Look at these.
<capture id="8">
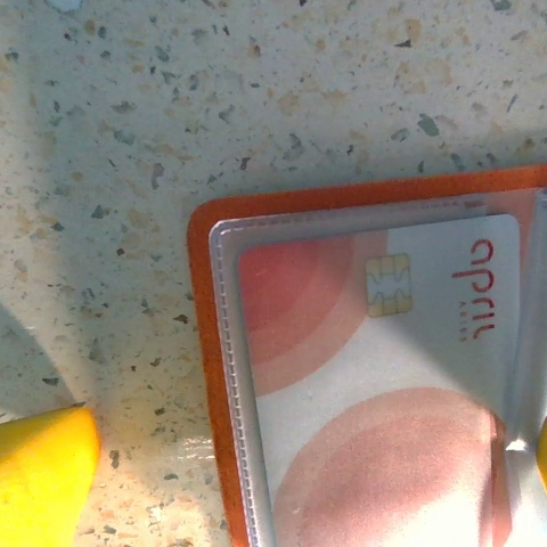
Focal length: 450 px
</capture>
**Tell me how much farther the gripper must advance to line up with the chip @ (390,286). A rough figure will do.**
1 cm or so.

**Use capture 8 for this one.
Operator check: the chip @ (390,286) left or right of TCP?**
Should be right.

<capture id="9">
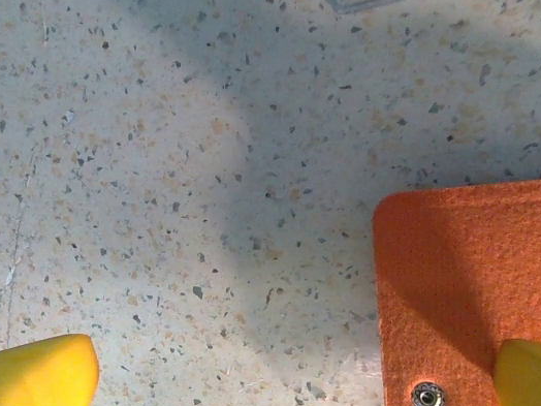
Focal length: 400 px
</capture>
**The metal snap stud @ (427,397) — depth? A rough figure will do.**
The camera is 10 cm from the metal snap stud @ (427,397).

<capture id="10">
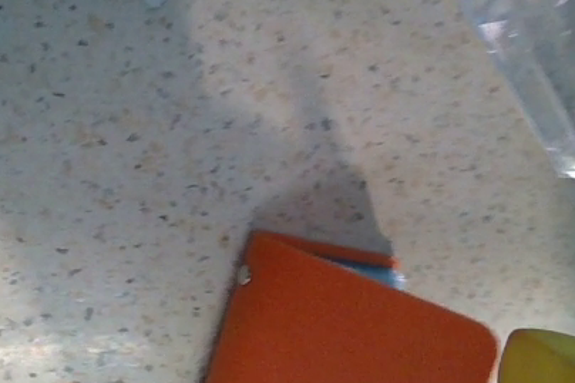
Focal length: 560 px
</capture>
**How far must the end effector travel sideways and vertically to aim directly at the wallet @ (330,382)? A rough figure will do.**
Go 3 cm to the right and 6 cm down.

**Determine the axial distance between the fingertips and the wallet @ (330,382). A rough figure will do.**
4 cm from the fingertips.

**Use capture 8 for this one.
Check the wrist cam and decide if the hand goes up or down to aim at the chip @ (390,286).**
Up, in its own frame.

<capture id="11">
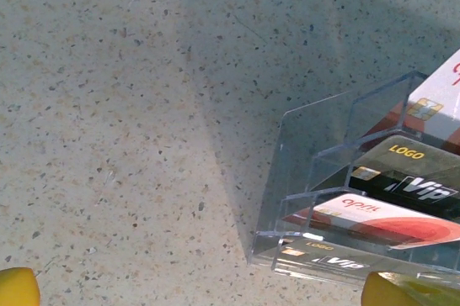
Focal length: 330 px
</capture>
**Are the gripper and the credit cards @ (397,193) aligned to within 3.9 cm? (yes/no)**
no

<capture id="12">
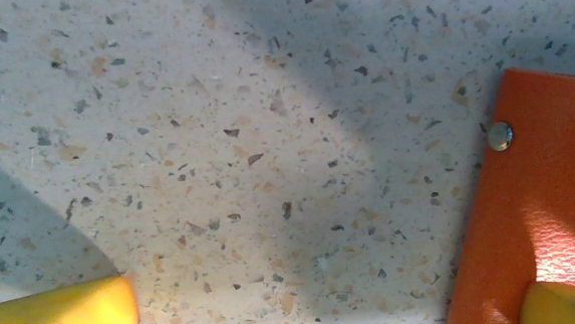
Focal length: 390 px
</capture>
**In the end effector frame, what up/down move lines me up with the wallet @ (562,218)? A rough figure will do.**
Looks like 2 cm up.

